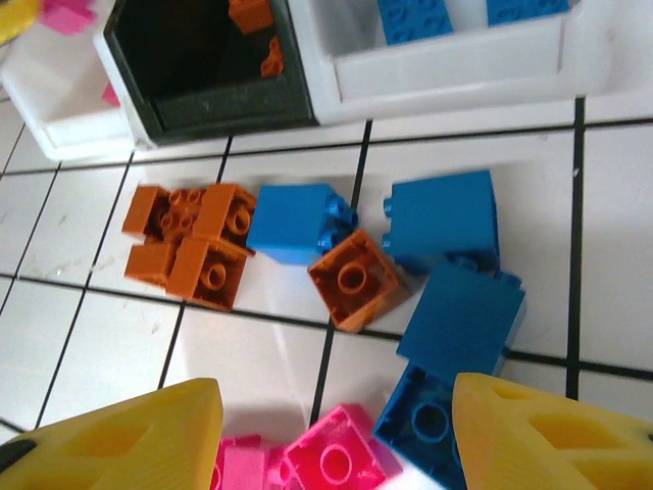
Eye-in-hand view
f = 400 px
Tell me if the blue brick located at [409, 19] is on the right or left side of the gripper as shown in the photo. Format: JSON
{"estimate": "right"}
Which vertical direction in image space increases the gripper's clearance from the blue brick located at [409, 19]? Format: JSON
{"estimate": "down"}
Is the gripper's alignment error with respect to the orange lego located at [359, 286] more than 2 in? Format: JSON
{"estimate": false}
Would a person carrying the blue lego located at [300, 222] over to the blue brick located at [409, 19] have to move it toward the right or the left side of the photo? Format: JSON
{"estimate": "right"}
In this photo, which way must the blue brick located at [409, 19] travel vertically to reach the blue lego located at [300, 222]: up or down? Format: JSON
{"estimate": "down"}
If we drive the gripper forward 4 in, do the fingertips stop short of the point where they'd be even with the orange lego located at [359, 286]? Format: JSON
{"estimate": false}
